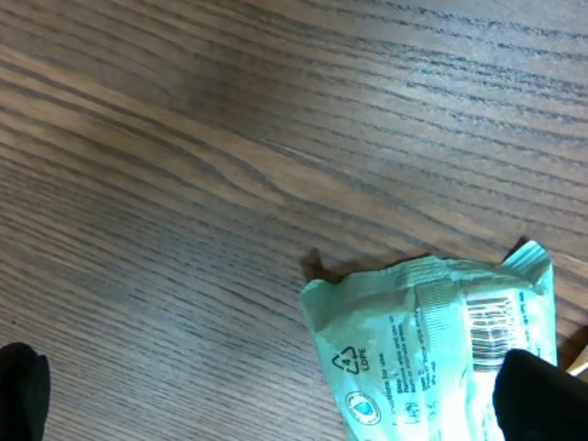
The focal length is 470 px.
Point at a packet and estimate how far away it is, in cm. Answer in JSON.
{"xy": [418, 326], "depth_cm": 15.1}
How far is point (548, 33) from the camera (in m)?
0.140
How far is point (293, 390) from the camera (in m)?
0.186
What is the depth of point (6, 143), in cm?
17.0
